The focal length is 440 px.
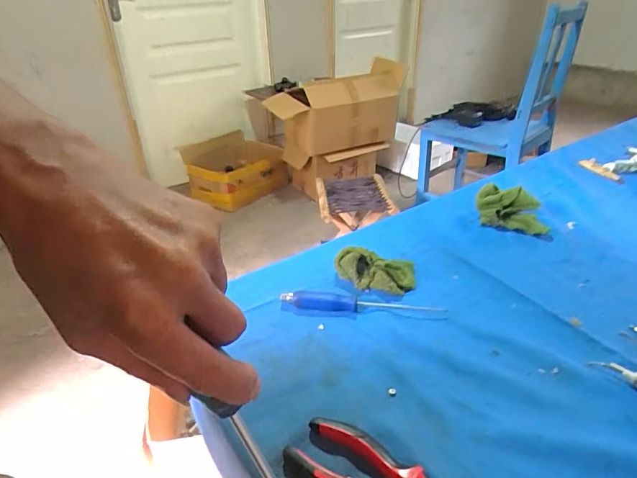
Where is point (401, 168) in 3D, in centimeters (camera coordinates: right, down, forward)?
(44.0, -37.4, 234.4)

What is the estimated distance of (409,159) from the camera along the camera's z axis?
2329mm

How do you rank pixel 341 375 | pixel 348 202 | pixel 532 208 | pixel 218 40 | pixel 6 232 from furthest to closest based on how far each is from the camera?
pixel 218 40
pixel 348 202
pixel 532 208
pixel 341 375
pixel 6 232

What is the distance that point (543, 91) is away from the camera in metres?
1.642

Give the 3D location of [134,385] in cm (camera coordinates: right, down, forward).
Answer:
(-51.6, 41.0, 124.5)

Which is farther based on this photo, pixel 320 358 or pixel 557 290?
pixel 557 290

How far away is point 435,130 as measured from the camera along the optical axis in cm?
187.1

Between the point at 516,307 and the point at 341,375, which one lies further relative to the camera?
the point at 516,307

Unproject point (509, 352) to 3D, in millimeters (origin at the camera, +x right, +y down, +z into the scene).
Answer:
(200, 118, 463)

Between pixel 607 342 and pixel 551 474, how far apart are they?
0.181 m

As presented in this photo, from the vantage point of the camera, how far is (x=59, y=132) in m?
0.222

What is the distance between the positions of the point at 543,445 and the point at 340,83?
2027 millimetres

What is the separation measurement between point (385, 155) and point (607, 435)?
204.2 centimetres

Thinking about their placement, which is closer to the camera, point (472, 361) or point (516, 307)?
point (472, 361)

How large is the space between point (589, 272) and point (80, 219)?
599mm

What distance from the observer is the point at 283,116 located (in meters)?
2.003

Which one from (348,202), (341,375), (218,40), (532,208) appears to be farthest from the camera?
(218,40)

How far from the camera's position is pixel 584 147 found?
3.204 ft

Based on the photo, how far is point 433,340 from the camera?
479mm

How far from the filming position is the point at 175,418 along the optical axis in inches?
43.78

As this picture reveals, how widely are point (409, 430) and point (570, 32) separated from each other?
1760 millimetres

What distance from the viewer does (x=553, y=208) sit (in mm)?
733

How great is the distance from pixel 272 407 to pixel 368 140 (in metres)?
1.880
